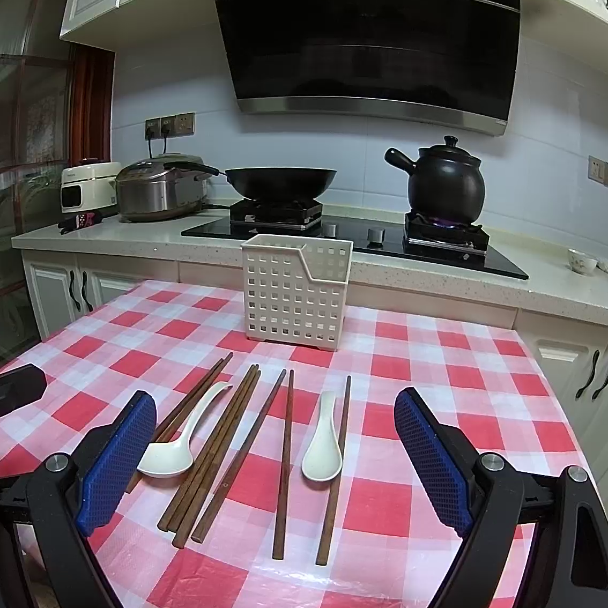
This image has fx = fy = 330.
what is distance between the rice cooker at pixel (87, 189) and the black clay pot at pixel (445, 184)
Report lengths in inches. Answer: 46.5 inches
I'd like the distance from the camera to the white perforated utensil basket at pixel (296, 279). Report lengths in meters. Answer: 0.444 meters
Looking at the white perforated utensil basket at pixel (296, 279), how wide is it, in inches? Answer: 5.6 inches
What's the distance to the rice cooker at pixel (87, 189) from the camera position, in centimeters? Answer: 104.4 centimeters
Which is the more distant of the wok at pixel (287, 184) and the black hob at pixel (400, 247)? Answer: the wok
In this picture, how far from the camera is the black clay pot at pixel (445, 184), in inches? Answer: 26.4 inches
